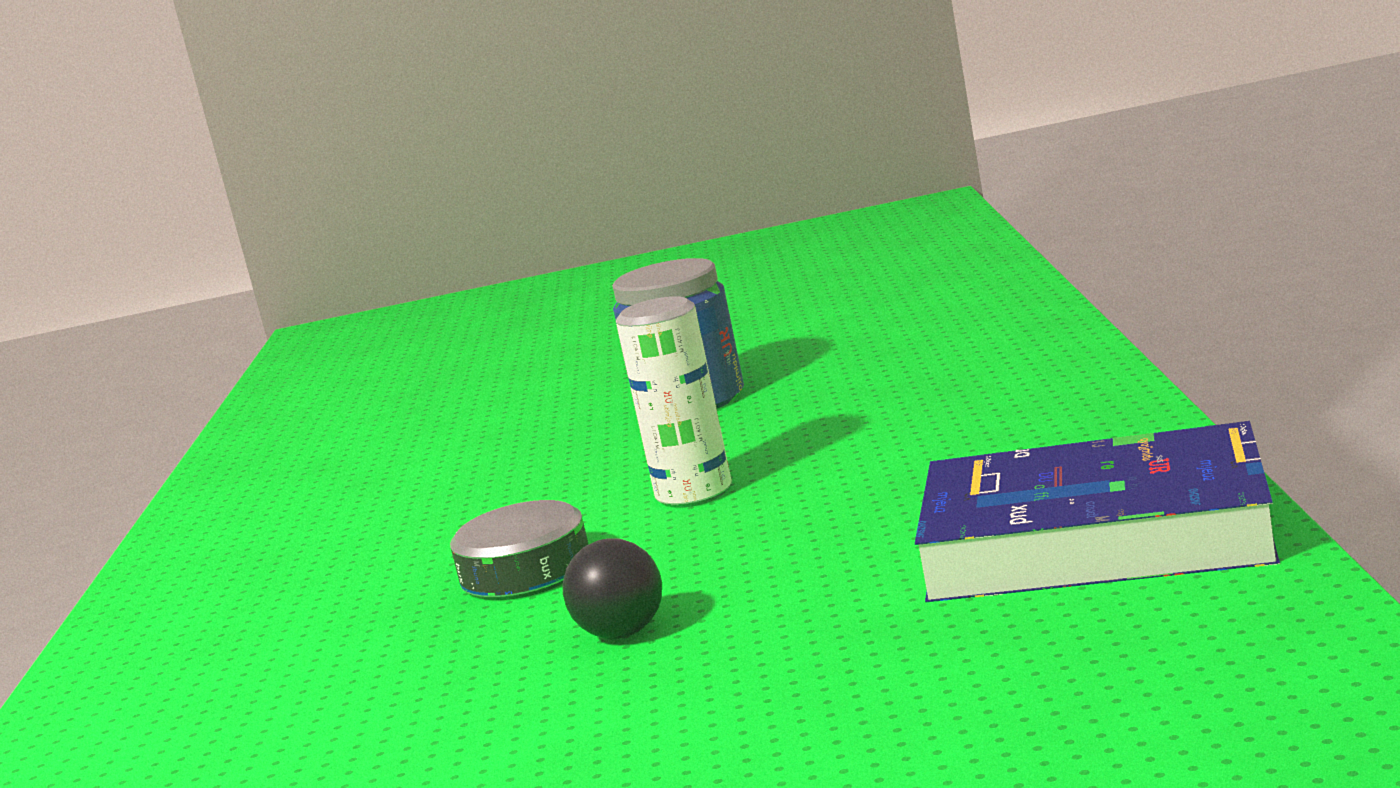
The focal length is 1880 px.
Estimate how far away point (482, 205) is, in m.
2.041
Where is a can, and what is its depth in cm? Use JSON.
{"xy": [518, 549], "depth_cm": 114.8}
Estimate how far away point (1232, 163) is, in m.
4.686
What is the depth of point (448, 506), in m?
1.359
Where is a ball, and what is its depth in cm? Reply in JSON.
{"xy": [612, 588], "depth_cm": 103.9}
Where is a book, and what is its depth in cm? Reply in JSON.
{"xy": [1095, 513], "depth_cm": 101.1}
